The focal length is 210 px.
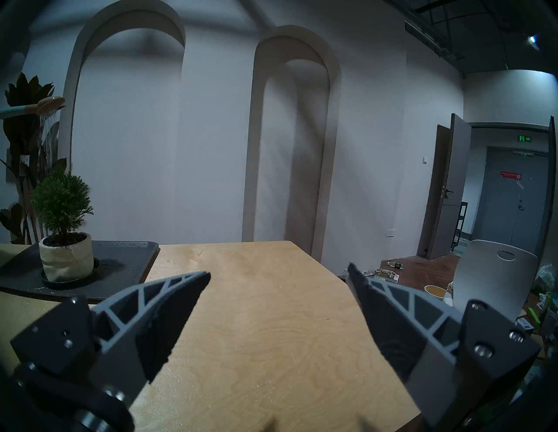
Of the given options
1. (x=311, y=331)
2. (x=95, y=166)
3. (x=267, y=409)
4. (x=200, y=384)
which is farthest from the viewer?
(x=95, y=166)

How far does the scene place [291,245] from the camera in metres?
0.721

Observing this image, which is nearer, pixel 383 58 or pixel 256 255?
pixel 256 255

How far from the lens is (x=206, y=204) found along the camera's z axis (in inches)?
60.15

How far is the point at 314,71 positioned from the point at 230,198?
55.40 inches

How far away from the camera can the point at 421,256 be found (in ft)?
9.651

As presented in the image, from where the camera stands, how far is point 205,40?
1292mm

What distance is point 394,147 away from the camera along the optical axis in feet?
6.932

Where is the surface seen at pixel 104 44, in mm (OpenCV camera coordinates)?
(-1272, -1265, 1173)

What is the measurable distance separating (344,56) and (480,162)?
164.48 inches

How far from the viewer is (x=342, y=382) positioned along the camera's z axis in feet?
0.779

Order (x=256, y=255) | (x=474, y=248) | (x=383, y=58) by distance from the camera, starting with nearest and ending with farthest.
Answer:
(x=256, y=255), (x=474, y=248), (x=383, y=58)

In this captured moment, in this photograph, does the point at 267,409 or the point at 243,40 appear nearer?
the point at 267,409

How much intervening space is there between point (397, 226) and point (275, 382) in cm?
294.9

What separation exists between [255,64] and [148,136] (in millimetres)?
1030

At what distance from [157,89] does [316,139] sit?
1.386m

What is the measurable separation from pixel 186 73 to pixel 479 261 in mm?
1988

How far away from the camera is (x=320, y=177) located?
206.5 centimetres

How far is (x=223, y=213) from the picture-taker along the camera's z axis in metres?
1.592

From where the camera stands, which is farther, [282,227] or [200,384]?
[282,227]

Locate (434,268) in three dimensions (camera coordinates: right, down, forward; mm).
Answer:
(2076, 712, 2542)

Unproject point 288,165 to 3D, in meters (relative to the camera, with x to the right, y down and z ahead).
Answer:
(0.110, -0.451, 1.918)

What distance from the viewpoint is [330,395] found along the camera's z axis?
8.62 inches
